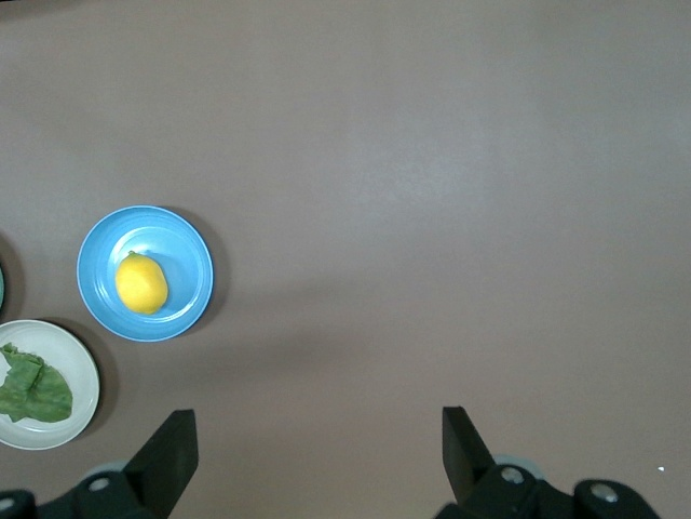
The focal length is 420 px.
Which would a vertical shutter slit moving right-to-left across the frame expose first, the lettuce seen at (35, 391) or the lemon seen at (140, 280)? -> The lemon.
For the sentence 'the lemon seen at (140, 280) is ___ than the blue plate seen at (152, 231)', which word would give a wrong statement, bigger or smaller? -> Bigger.
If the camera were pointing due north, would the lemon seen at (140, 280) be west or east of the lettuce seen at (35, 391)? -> East.
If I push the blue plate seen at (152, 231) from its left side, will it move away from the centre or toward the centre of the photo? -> Toward the centre.
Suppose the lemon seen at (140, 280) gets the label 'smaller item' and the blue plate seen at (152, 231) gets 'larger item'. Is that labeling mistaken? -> No.
